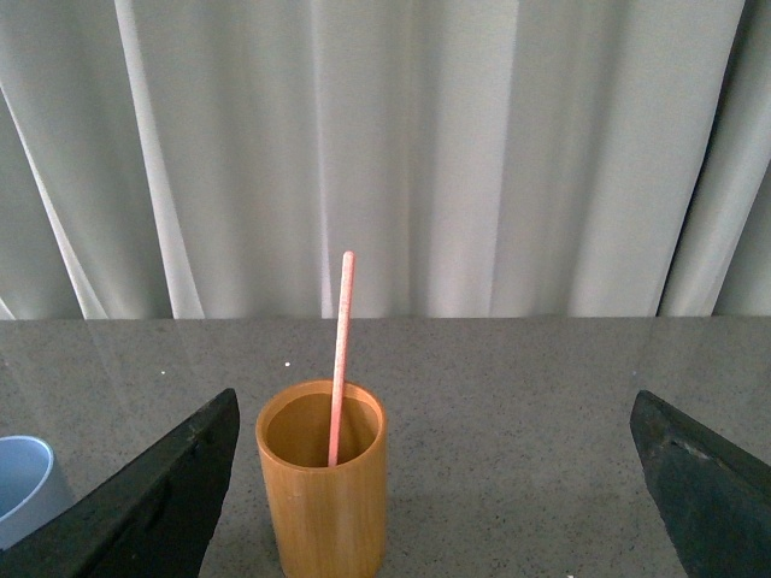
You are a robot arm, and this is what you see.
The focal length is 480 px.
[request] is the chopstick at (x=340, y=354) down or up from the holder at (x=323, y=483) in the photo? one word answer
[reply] up
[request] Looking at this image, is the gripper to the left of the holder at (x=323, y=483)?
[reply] No
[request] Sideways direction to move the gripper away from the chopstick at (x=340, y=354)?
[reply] right
